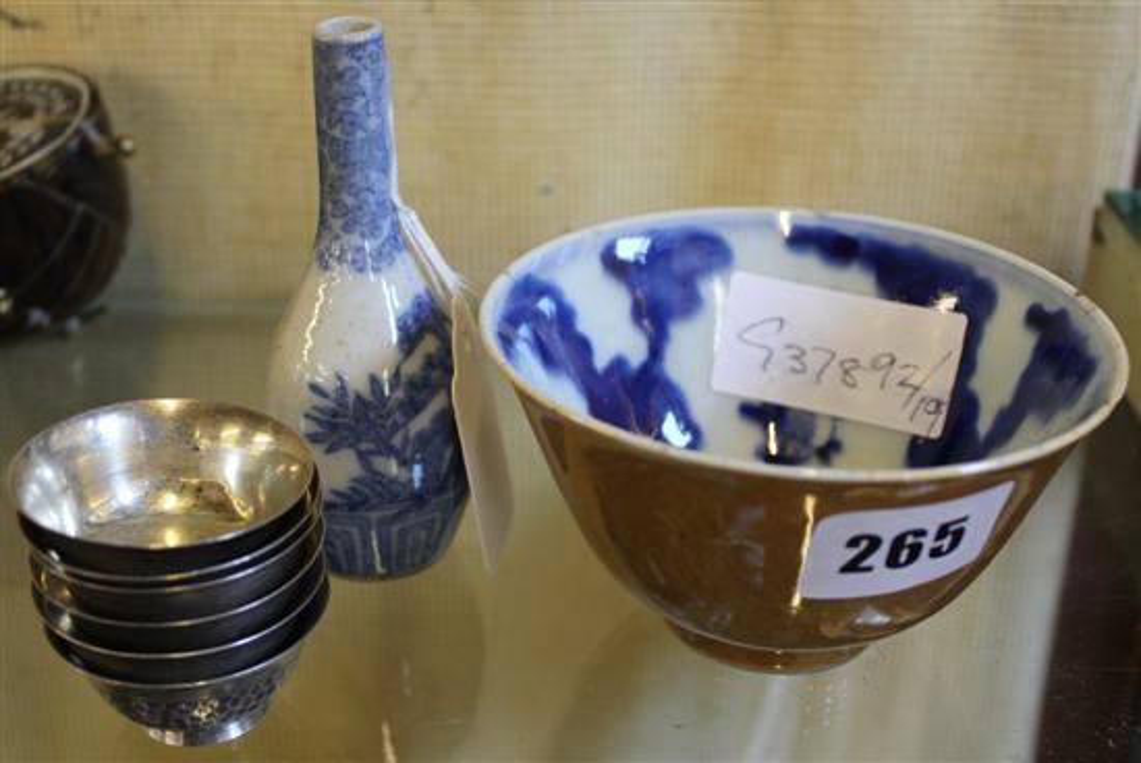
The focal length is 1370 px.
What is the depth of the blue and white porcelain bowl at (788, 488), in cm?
48.5
